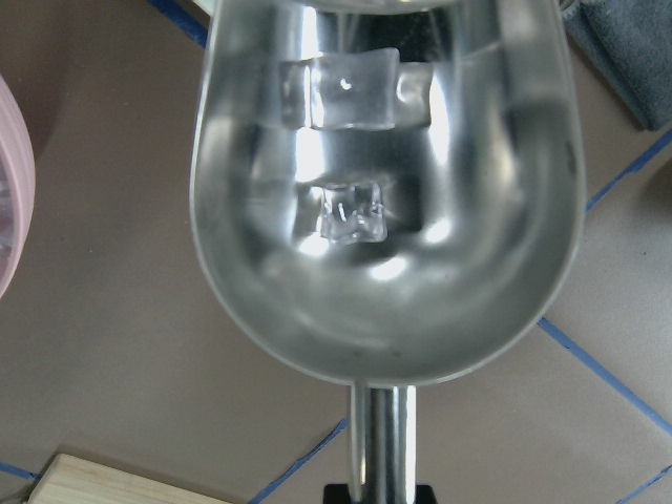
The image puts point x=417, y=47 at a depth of 14 cm.
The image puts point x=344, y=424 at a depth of 46 cm.
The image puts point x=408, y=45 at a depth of 14 cm.
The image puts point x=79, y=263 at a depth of 34 cm.
